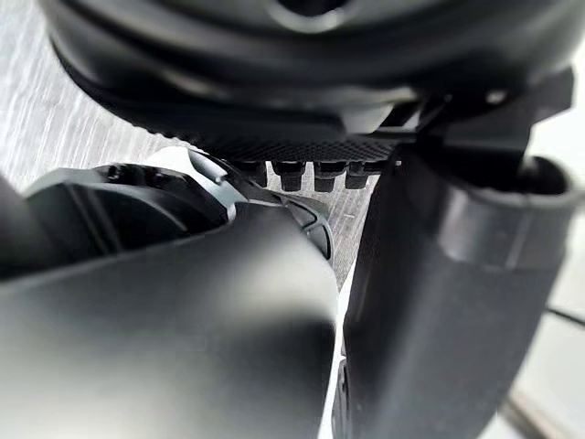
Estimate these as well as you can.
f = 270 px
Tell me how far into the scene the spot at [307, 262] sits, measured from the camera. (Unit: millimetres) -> 101 millimetres.
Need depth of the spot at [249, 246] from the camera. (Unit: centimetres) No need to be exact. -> 8 centimetres.
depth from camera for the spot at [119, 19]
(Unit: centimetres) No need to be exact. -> 4 centimetres.
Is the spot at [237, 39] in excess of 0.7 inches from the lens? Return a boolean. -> True
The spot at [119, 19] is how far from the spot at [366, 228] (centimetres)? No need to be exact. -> 7 centimetres.
